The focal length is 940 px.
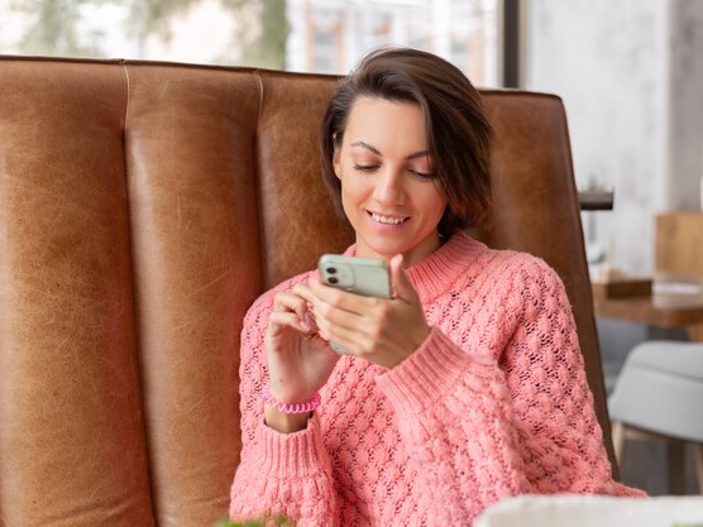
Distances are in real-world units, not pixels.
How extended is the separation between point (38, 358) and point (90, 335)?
0.24 ft

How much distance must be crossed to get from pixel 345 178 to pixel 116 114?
34 centimetres

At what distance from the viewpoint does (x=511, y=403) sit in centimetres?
109

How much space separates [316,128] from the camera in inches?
55.9

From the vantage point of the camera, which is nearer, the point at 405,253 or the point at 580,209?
the point at 405,253

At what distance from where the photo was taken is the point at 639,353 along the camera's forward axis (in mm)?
2690

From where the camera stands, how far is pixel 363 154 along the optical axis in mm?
1256

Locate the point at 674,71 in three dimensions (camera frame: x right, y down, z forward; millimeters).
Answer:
(1453, -865, 4211)

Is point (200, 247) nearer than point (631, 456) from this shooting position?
Yes

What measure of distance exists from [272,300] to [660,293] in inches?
70.8

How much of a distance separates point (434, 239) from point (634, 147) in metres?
3.25

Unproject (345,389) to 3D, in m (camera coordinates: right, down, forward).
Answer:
(-0.01, 0.18, 1.32)

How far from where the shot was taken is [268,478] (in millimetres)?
1218

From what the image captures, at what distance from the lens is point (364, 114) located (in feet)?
4.20

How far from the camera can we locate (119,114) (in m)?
1.32

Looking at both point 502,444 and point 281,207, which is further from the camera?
point 281,207

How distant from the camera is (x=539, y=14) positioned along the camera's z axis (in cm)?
464

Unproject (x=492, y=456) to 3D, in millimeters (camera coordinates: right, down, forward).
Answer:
(158, 216, 1046)

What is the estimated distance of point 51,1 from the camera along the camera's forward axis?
339 centimetres

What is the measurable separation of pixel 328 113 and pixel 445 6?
3.29m

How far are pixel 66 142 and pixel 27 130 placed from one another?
0.17ft

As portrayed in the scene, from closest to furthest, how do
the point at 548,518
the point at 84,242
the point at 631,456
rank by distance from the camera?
the point at 548,518 < the point at 84,242 < the point at 631,456

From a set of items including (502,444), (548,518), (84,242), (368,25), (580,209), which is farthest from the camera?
(368,25)
